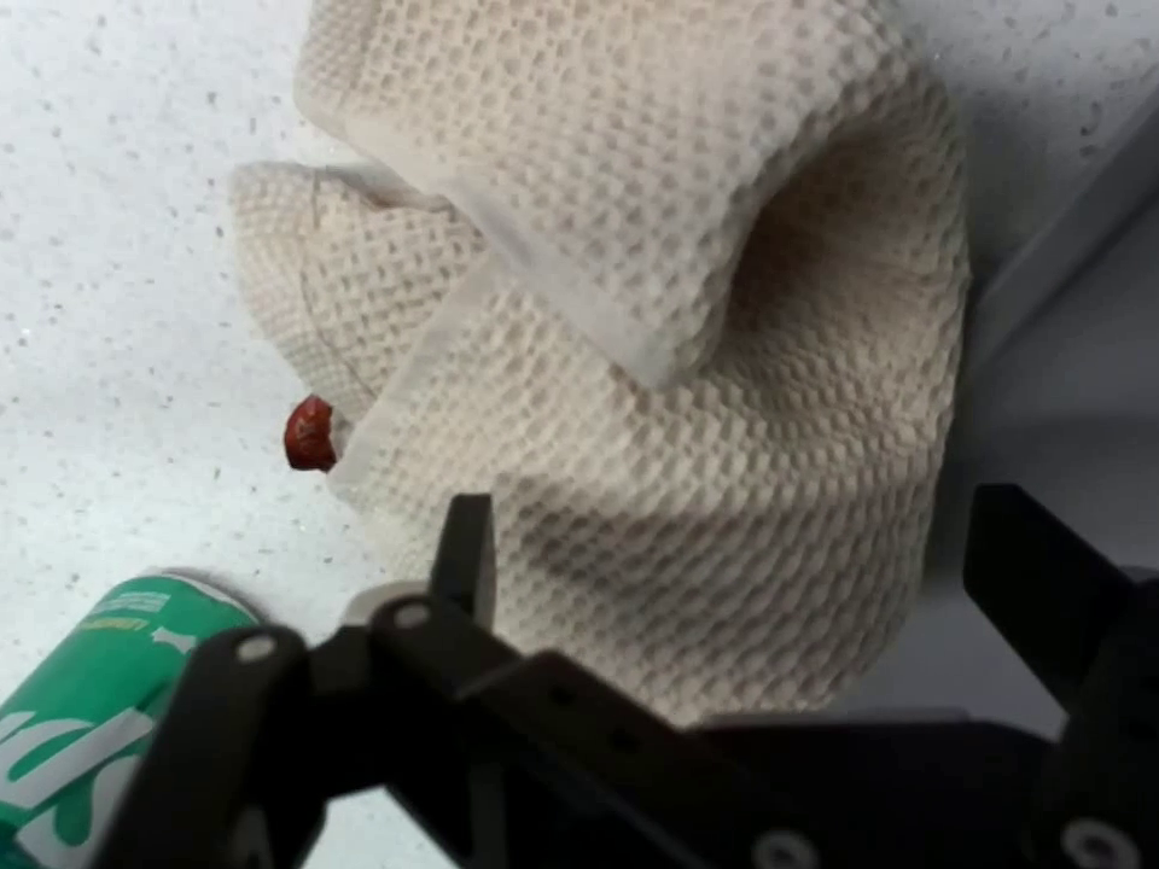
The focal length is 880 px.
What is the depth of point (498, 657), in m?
0.101
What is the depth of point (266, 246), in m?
0.186
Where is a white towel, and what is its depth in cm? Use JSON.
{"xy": [680, 465], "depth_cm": 15.8}
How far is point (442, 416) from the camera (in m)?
0.177
